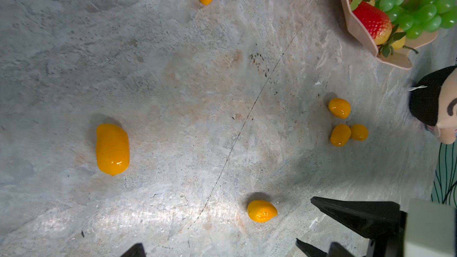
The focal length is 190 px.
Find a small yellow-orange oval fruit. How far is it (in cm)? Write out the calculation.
Pixel: (112, 138)
Edge pixels: (112, 124), (112, 175)
Size in the image = 175 - 124 = 51 px
Actual size: about 3.9 cm
Distance = focal length * actual size / size in the image = 190 * 3.9 / 51 = 14.5 cm
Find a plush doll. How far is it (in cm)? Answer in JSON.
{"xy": [446, 95], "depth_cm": 36.4}
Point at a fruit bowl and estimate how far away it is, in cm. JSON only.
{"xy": [398, 59], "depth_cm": 27.6}
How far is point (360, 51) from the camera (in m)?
0.323
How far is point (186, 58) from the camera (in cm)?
19.2
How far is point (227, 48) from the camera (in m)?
0.211
